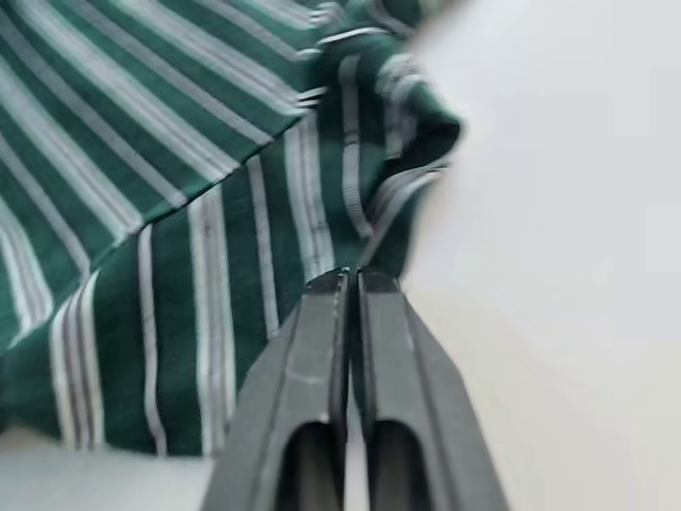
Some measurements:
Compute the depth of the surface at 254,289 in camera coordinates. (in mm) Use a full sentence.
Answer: Seen from the camera, the surface at 254,289 lies at a depth of 112 mm.
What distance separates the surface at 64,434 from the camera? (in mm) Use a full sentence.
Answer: In camera coordinates, the surface at 64,434 has a depth of 112 mm.
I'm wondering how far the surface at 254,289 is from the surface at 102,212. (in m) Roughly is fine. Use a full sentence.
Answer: Measured in 3D, the distance from the surface at 102,212 to the surface at 254,289 is 0.08 m.
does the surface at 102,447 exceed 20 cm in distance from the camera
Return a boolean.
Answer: false
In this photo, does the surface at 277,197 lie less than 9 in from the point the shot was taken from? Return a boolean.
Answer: true
